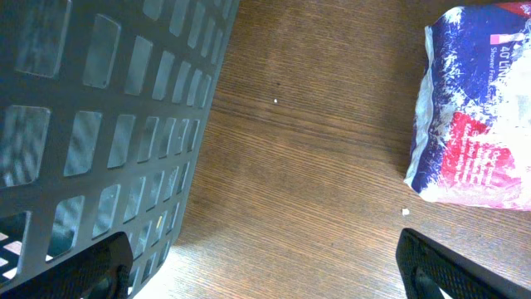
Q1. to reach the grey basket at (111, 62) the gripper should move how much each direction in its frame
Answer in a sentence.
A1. That's 6.4 centimeters left, 5.6 centimeters up and 4.6 centimeters forward.

